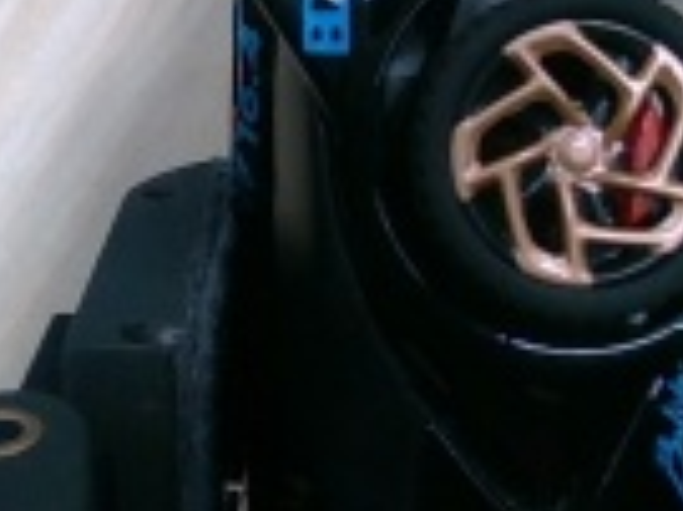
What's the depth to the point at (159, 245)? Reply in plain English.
The z-distance from the camera to the point at (159, 245) is 8.5 centimeters.
